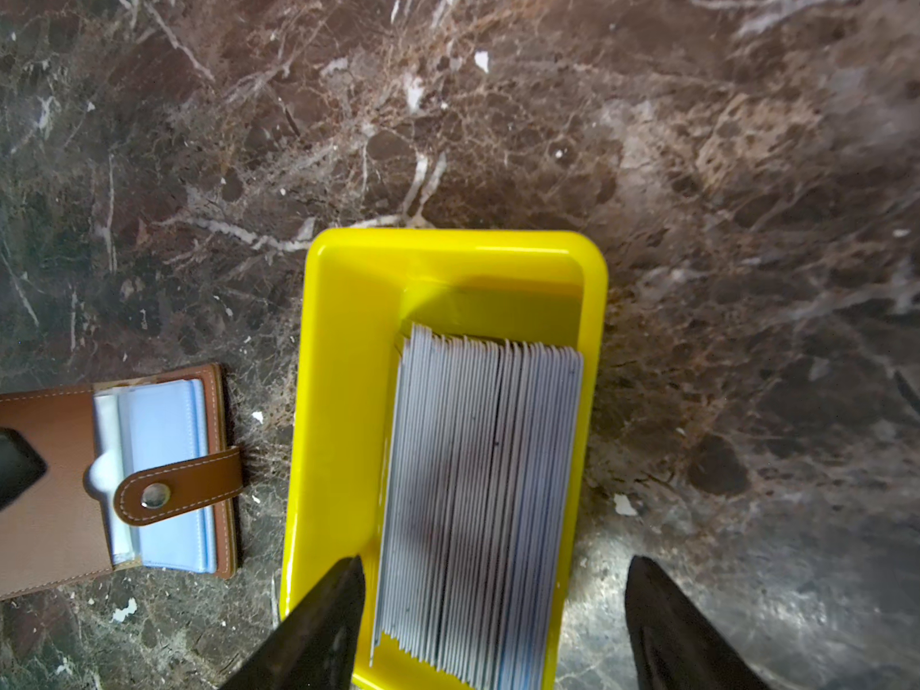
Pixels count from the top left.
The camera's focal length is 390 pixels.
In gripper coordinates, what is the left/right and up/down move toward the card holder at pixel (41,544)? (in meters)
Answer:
left 0.25m, down 0.10m
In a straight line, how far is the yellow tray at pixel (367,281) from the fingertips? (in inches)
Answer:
approx. 4in
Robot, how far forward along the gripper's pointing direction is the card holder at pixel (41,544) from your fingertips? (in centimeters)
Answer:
approx. 9cm
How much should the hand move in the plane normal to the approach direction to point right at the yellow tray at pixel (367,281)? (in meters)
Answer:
left 0.04m, up 0.05m
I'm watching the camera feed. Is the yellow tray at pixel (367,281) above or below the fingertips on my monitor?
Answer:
above
